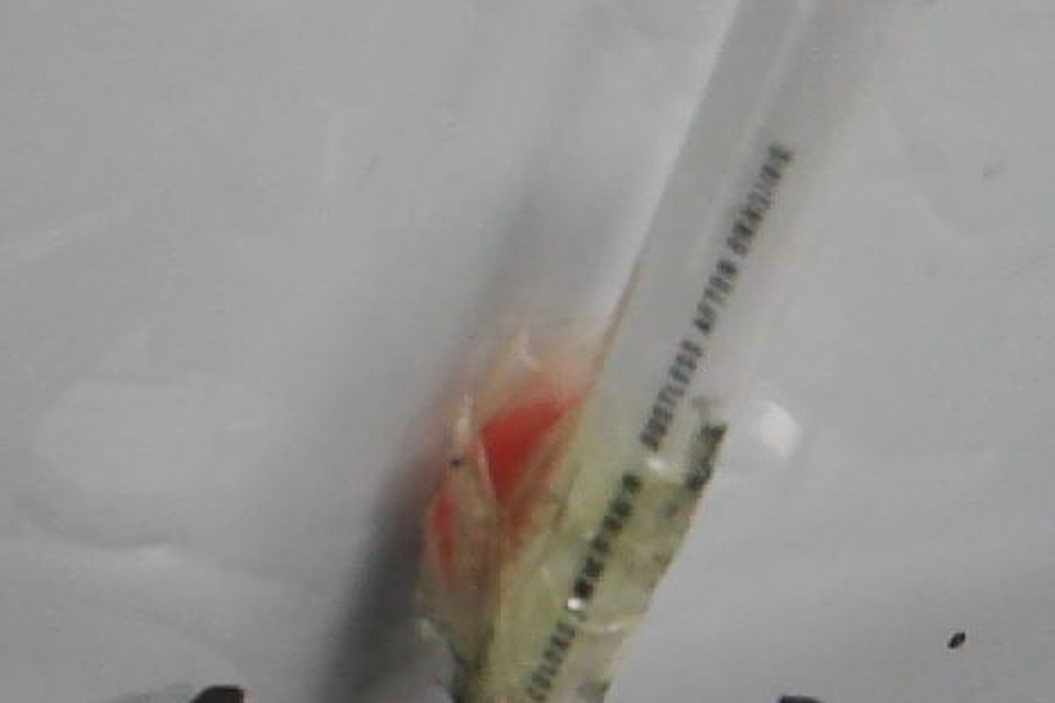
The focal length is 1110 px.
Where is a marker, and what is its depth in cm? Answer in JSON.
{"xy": [582, 463], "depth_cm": 11.1}
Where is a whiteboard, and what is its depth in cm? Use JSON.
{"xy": [165, 237], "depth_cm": 9.5}
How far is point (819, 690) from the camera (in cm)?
19.6
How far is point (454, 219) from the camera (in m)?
0.108
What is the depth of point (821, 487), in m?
0.164
